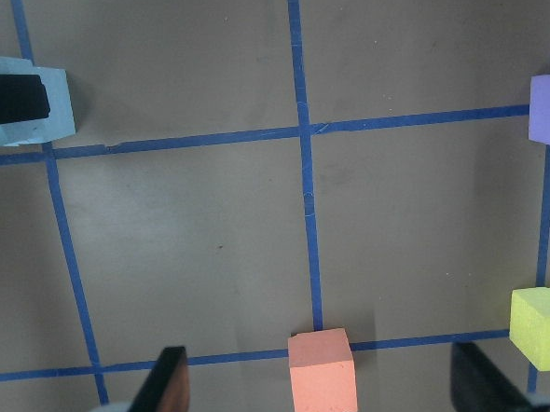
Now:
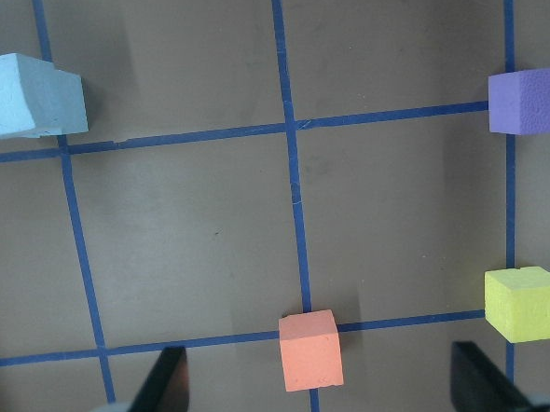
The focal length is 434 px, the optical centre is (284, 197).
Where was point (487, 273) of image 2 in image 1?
[514, 292]
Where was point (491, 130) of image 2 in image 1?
[531, 137]
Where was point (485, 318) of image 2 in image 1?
[509, 338]
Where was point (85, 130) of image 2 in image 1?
[71, 132]
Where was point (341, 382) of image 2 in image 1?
[355, 410]
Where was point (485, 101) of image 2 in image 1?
[526, 104]
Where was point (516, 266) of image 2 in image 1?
[547, 284]
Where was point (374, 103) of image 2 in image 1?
[400, 106]
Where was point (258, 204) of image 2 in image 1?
[267, 216]
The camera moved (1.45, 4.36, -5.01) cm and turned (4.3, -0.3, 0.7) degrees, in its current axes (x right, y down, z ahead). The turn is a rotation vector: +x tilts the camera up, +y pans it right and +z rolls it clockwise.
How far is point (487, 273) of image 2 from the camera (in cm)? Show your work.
Same point in image 1: (514, 292)
Lens distortion: small
Corrected for the turn = (514, 292) rotated by (-4.3, 0.3, -0.7) degrees = (523, 324)
Parallax in y = 324 - 273 = 51 px
Pixels from centre = 324 - 197 = 127 px
Depth = (focal length · move down - pixels from centre · move ahead) / parallax = (434 · 4.36 - 127 · (-5.01)) / 51 = (1892.24 - (-636.27)) / 51 = 2528.51 / 51 = 49.6 cm
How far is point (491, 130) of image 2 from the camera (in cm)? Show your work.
Same point in image 1: (531, 137)
Lens distortion: small
Corrected for the turn = (531, 137) rotated by (-4.3, 0.3, -0.7) degrees = (532, 167)
Parallax in x = 532 - 491 = 41 px
Pixels from centre = 532 - 284 = 248 px
Depth = (focal length · move right - pixels from centre · move ahead) / parallax = (434 · 1.45 - 248 · (-5.01)) / 41 = (629.3 - (-1242.48)) / 41 = 1871.78 / 41 = 45.7 cm
